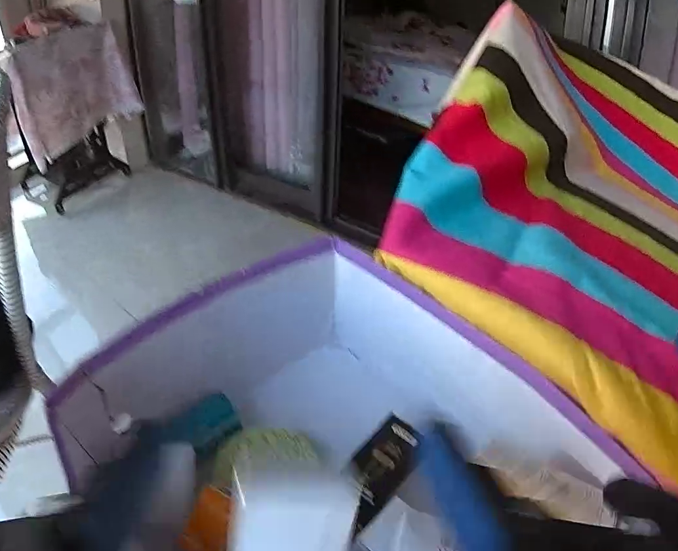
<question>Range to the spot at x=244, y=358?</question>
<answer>12.1 inches</answer>
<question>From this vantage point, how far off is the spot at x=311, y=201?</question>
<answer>54.9 inches</answer>
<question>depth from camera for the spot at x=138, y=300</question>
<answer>42.5 inches</answer>
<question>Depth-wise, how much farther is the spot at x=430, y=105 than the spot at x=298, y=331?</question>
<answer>49.5 inches</answer>
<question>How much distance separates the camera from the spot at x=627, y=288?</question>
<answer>9.6 inches</answer>
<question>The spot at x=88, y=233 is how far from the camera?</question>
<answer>51.7 inches</answer>
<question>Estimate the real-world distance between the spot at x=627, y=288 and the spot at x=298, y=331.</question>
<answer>10.6 inches</answer>
